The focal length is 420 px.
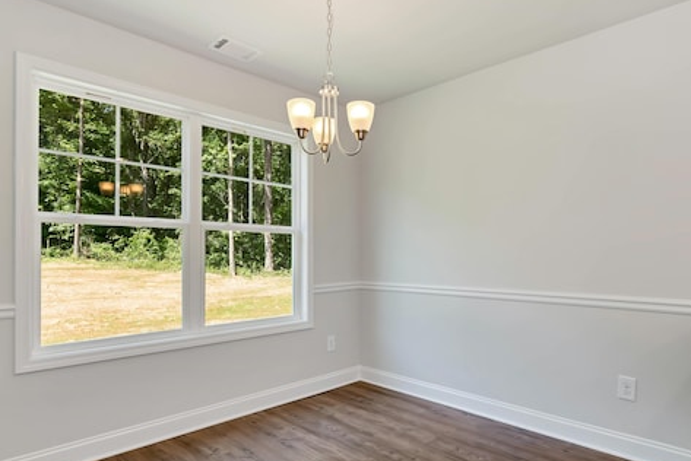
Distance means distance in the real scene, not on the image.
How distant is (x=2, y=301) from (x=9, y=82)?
1.16 m

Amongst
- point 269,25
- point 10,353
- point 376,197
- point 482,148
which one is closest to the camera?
point 10,353

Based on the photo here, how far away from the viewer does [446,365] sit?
3.35 m

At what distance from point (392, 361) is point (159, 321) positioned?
1.97 meters

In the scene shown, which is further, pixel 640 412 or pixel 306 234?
pixel 306 234

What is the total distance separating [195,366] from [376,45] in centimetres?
252

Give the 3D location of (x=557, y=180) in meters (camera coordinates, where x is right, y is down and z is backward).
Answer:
(1.41, -0.33, -2.81)

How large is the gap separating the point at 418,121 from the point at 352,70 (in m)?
0.74

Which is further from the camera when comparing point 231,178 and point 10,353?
point 231,178

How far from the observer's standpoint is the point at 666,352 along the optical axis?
2.33 meters

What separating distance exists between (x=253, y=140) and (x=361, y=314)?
1.87 meters

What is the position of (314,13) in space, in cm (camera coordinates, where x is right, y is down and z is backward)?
(-17, -125, -249)

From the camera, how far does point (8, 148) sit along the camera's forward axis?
90.1 inches

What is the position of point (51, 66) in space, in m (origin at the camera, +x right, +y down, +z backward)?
(-1.64, -0.91, -2.42)

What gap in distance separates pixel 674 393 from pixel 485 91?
2282 millimetres

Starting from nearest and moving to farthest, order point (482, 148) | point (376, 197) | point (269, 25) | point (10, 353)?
1. point (10, 353)
2. point (269, 25)
3. point (482, 148)
4. point (376, 197)

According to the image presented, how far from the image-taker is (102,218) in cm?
261

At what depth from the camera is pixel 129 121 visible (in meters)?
2.78

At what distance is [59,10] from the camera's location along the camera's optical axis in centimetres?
247

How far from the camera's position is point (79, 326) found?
2535 millimetres

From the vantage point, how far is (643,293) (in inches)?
95.6

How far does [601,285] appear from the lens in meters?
2.60

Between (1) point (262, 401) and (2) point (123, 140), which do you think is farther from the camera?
(1) point (262, 401)
